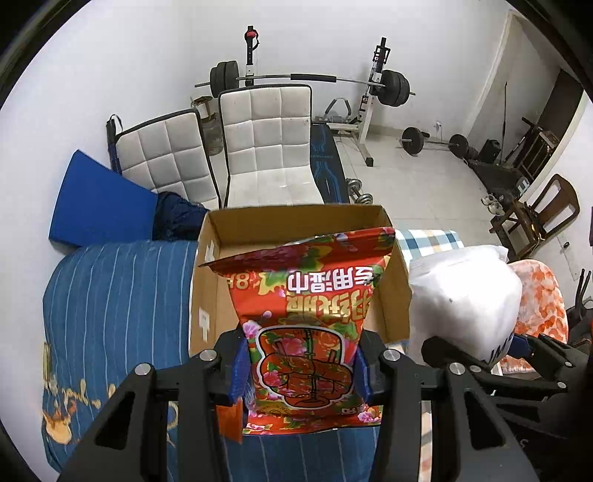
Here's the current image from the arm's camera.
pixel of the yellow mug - Not in frame
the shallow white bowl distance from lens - Shallow white bowl not found
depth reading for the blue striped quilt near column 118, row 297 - 34cm
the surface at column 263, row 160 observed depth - 103cm
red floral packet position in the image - column 311, row 319
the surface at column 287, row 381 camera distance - 9cm
